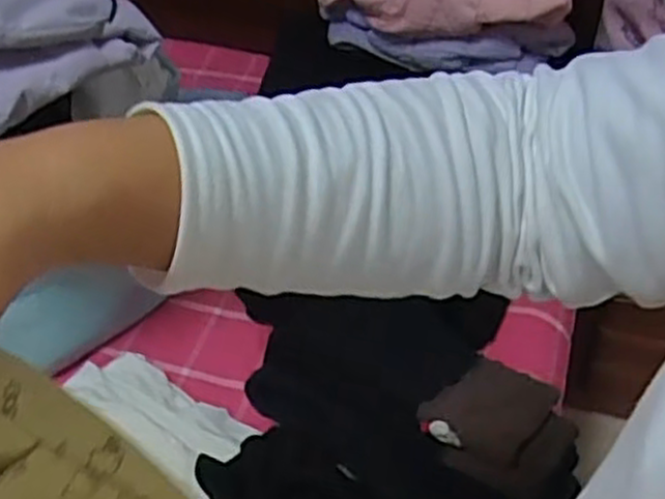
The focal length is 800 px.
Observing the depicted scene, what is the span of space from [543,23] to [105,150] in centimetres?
100.4

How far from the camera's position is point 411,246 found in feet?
1.022

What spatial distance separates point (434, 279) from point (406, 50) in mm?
907

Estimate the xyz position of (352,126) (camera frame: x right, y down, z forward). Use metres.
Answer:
(0.008, -0.046, 0.294)

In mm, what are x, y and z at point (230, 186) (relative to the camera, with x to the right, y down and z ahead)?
(-34, -21, 261)

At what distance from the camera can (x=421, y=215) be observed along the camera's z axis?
1.000 ft

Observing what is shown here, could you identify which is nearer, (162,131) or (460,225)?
(162,131)

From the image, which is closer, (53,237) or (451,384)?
(53,237)

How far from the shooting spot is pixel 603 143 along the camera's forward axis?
281mm

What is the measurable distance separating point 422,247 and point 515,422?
1.608 feet

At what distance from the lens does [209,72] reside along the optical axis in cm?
153.4

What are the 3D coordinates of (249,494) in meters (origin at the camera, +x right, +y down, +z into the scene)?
(-0.088, 0.256, 0.857)

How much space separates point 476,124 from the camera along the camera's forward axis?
316 millimetres

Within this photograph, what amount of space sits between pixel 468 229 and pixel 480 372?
0.508m

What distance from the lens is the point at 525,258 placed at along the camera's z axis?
0.331 m

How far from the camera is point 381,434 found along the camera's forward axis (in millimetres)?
833

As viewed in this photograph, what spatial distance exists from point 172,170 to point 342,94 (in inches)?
3.32

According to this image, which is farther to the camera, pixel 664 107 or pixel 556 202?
pixel 556 202

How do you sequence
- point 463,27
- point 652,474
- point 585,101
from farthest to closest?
point 463,27 → point 585,101 → point 652,474

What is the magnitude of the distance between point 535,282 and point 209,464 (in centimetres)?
63.1

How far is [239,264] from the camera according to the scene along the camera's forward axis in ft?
0.936

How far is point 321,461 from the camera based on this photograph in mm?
850

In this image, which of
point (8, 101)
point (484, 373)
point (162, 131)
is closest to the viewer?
point (162, 131)
